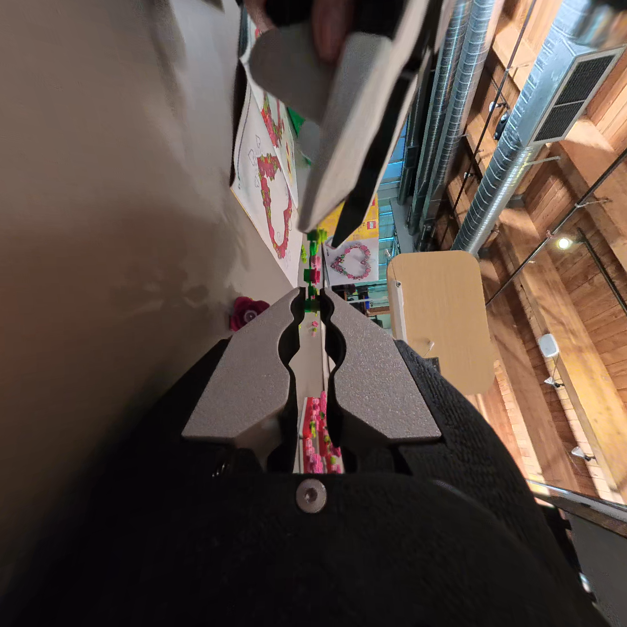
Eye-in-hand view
Query: I'd like to know the distance between pixel (538, 569) and pixel (578, 251). [cm] Roughly is fine. Just the number.
Result: 435
Query: am i right that pixel (312, 237) is further from camera than pixel (577, 39)
Answer yes or no.
Result: no
Query: Which is closer: pixel (538, 569), pixel (578, 251)?
Result: pixel (538, 569)
Query: I want to know how far pixel (577, 39) is from pixel (268, 18). [cm] Roughly is fine. Just the number.
Result: 326
Query: Guess how far pixel (264, 10) is from the lens. [cm] Roughly is fine. Just the number.
Result: 11
